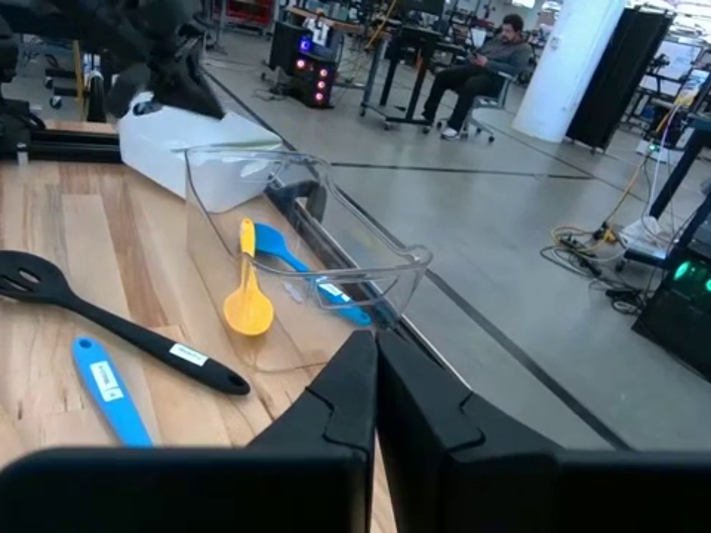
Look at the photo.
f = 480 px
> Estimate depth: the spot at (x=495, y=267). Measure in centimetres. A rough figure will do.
285
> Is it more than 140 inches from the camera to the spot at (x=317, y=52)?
Yes.
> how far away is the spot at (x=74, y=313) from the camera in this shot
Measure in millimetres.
387
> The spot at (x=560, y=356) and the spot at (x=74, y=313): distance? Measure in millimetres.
2180
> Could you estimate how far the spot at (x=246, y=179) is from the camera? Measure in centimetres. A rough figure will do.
59
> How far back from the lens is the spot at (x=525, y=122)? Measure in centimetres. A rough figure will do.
566
